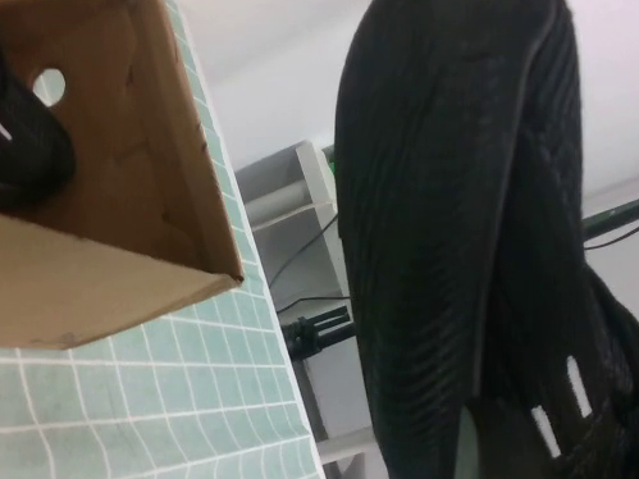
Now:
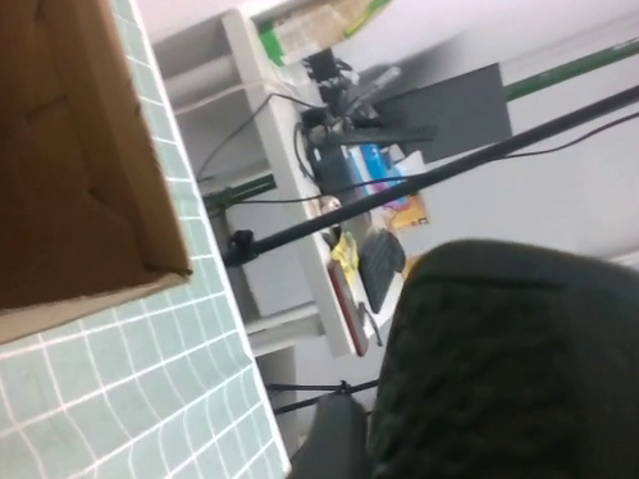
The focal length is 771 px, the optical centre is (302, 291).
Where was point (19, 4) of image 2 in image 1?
[116, 72]
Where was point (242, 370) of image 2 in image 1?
[299, 437]
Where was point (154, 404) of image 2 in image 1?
[212, 440]
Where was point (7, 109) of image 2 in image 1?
[100, 153]
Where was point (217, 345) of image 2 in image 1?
[275, 409]
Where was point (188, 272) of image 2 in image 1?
[240, 278]
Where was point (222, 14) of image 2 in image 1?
[296, 145]
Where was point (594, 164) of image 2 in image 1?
out of view
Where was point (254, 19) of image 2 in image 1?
[323, 150]
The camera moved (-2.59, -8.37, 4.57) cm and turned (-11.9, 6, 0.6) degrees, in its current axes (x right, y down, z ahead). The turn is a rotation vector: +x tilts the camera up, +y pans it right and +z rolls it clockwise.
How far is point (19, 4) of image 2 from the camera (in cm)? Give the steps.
Match in image 1: (116, 72)
Lens distortion: small
Without the rotation = (116, 72) rotated by (11.9, -6, -0.6) degrees = (3, -123)
Parallax in y = -123 - 4 = -127 px
Pixels from centre = -123 - 291 = -414 px
Depth = (focal length * move down - pixels from centre * move ahead) / parallax = (771 * (-8.37) - (-414) * 4.57) / (-127) = (-6453.27 - (-1891.98)) / (-127) = -4561.29 / (-127) = 35.9 cm
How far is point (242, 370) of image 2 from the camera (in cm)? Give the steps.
Match in image 1: (299, 437)
Lens distortion: small
Without the rotation = (299, 437) rotated by (11.9, -6, -0.6) degrees = (219, 276)
Parallax in y = 276 - 370 = -94 px
Pixels from centre = 276 - 291 = -15 px
Depth = (focal length * move down - pixels from centre * move ahead) / parallax = (771 * (-8.37) - (-15) * 4.57) / (-94) = (-6453.27 - (-68.55)) / (-94) = -6384.72 / (-94) = 67.9 cm
